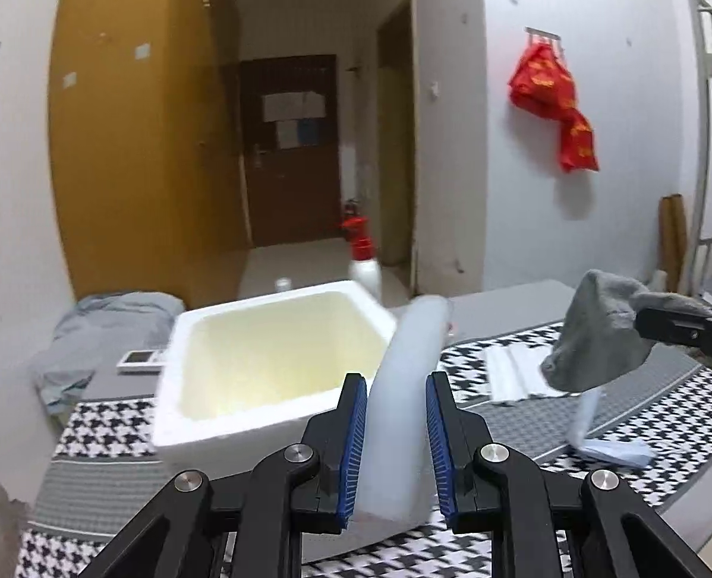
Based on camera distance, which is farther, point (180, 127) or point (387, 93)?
point (387, 93)

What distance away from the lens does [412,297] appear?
2.47 meters

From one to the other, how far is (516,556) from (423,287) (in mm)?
2303

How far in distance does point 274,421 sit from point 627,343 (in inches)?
8.29

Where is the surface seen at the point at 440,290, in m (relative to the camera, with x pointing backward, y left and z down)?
(-2.047, -0.478, 0.007)

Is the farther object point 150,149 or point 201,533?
point 150,149

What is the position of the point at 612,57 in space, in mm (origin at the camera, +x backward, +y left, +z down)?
(-1246, -1274, -1205)

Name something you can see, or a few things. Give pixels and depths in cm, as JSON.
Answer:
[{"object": "cloth", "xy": [593, 344], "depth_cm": 19.4}, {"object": "open white foam box", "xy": [248, 350], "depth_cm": 32.4}, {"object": "white foam tube", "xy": [405, 397], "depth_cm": 12.1}]

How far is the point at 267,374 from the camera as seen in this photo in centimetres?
33.7

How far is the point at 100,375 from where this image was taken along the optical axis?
1.596 feet

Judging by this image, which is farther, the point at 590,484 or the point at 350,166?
the point at 350,166

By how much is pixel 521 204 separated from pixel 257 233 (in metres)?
3.03

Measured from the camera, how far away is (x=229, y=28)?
244.6 cm

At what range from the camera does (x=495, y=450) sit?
0.245 ft

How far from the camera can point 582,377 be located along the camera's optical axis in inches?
8.14

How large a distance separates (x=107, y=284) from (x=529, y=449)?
1.61 meters

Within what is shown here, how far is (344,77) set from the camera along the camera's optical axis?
3.43 meters

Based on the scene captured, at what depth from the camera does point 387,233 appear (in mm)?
3016
